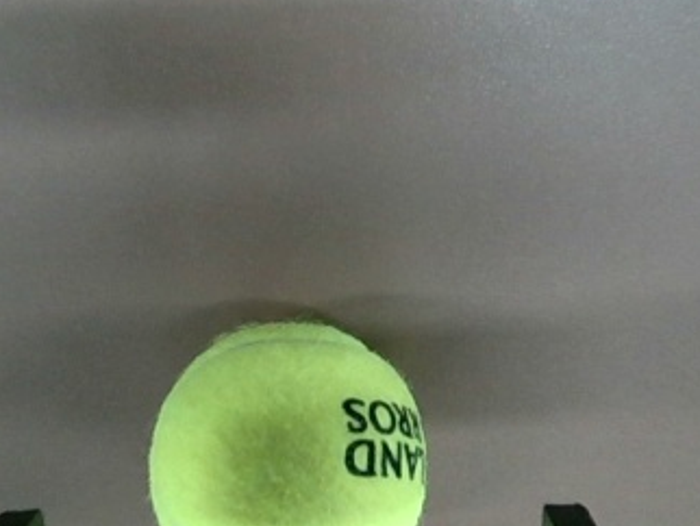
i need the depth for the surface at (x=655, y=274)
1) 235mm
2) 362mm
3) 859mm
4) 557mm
1)
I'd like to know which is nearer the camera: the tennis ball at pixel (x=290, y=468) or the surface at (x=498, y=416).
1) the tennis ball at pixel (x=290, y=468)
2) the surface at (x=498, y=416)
1)
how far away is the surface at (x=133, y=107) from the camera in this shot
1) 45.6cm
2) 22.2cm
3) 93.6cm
2)
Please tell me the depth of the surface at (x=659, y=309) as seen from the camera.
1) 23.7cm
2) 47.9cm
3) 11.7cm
1)
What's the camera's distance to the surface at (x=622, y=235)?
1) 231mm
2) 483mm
1)
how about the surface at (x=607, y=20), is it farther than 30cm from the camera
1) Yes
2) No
2)
